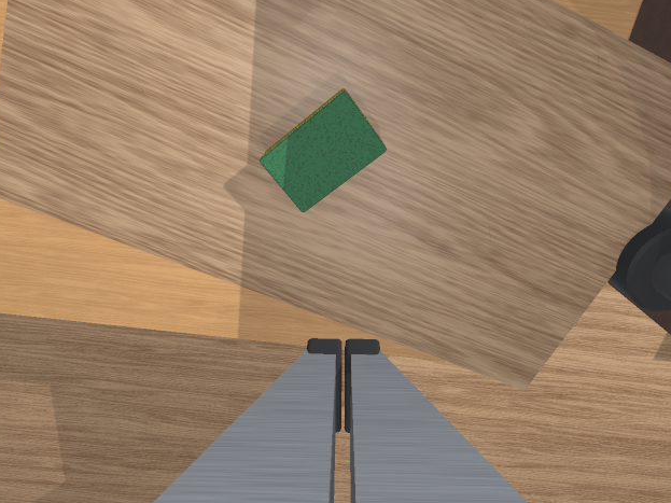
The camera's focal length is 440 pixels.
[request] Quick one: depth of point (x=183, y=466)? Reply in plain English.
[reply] Close to 149 centimeters.
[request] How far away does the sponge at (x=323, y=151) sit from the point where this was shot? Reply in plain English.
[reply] The sponge at (x=323, y=151) sits about 35 centimeters away.
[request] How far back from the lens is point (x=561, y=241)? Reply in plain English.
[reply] Somewhere near 42 centimeters.
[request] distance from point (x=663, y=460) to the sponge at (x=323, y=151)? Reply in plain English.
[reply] roughly 177 centimeters
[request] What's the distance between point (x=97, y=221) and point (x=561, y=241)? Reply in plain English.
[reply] I get 43 centimeters.
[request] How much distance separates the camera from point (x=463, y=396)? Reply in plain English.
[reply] Estimated at 138 centimeters.
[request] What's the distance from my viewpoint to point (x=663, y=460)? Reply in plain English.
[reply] 149 centimeters or so.
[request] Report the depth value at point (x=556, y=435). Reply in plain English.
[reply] Close to 144 centimeters.
